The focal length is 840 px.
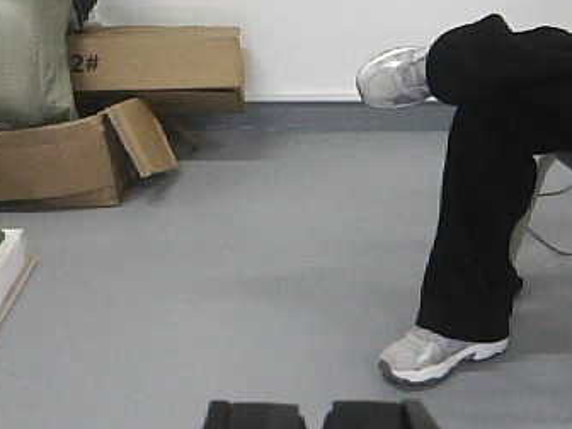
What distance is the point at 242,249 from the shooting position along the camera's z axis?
6.817 feet

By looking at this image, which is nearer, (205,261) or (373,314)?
(373,314)

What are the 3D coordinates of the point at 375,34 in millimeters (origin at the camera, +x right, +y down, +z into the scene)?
(278, -558, 2638)

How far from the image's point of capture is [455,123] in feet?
4.900

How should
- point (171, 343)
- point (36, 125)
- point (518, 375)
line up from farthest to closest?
point (36, 125), point (171, 343), point (518, 375)

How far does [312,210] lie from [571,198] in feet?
2.321

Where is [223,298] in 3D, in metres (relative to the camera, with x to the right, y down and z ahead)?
(-0.137, 0.188, 1.868)

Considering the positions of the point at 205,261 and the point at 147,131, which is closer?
the point at 205,261

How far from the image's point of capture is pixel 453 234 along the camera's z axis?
1.537m

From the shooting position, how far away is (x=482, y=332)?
5.217 ft

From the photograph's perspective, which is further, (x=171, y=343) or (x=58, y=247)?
(x=58, y=247)

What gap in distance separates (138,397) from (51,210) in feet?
2.911

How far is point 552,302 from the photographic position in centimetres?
182.9

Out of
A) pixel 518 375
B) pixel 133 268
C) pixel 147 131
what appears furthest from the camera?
pixel 147 131

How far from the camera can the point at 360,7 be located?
2.601 metres

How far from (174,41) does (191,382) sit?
1.154m

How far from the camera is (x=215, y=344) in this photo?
1.708 m

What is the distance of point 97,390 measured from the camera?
1.586 metres

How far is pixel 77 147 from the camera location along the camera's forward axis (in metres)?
2.194

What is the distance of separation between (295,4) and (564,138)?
1.367m

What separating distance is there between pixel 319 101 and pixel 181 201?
65.0 centimetres

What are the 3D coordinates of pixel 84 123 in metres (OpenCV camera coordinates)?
(-0.512, -0.230, 2.178)

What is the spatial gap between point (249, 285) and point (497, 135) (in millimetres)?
720
